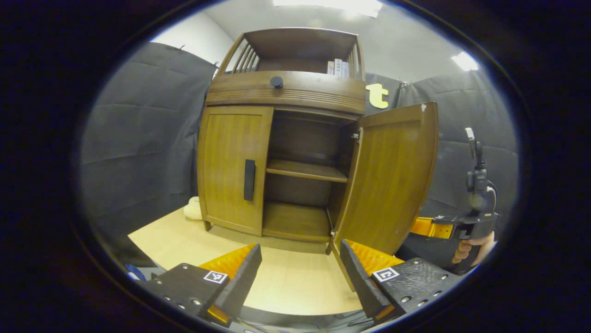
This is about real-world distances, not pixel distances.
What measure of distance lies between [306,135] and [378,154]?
1.760 feet

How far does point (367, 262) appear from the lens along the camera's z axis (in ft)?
0.289

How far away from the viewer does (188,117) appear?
1029 mm

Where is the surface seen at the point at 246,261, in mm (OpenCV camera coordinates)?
(-43, 92, 101)

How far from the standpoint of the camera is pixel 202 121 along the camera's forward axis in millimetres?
452

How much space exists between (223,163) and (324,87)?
0.445 metres

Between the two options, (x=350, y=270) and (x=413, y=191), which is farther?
(x=413, y=191)

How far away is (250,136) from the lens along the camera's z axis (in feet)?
1.480

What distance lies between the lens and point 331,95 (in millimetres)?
402

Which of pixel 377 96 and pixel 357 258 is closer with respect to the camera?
pixel 357 258

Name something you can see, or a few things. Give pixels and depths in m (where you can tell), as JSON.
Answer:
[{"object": "pale wooden tabletop", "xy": [295, 277]}, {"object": "brown wooden shoe cabinet", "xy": [286, 92], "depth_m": 0.408}]

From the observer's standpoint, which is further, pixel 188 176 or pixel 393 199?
pixel 188 176

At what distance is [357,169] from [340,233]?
271 mm

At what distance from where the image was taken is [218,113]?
0.441 meters

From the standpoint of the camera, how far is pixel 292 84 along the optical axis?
401 millimetres

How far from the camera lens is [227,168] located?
0.480 meters

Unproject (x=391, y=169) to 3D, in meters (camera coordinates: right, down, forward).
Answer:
(0.221, -0.001, 0.288)

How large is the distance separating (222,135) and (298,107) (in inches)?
10.95
